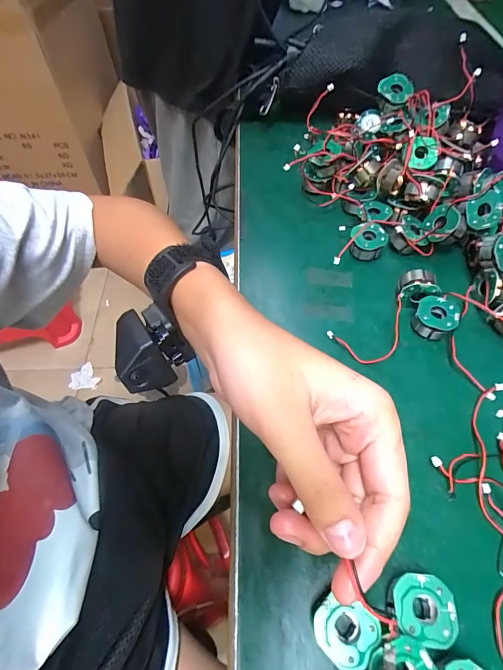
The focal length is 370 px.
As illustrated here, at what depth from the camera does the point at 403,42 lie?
39.8 cm

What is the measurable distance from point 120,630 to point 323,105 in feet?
2.009

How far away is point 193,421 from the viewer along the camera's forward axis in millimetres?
466

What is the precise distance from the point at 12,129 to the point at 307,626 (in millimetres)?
1572

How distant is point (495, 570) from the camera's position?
0.211m

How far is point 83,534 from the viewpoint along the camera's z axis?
0.296m

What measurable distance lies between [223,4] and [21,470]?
2.018 feet

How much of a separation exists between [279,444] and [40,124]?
1.529 meters

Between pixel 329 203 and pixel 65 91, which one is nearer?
pixel 329 203

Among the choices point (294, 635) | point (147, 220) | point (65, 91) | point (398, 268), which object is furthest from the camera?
point (65, 91)

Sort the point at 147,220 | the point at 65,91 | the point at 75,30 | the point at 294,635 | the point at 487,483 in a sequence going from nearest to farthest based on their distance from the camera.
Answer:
the point at 294,635, the point at 487,483, the point at 147,220, the point at 75,30, the point at 65,91

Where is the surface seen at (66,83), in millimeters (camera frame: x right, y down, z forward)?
(-656, -895, 1299)

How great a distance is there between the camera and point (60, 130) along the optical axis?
4.215 ft

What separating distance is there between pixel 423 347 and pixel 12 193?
32.8 centimetres

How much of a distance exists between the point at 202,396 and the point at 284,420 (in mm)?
381

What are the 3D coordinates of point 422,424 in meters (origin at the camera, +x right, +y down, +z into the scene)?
(0.122, 0.064, 0.262)

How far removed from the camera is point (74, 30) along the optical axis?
119.2cm

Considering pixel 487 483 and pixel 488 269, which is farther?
pixel 488 269

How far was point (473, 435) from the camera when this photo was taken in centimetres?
25.2

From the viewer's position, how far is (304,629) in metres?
0.199

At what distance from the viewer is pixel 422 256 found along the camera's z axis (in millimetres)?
336

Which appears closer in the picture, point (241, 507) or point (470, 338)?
point (241, 507)

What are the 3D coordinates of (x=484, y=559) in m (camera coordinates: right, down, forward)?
(0.136, 0.132, 0.214)
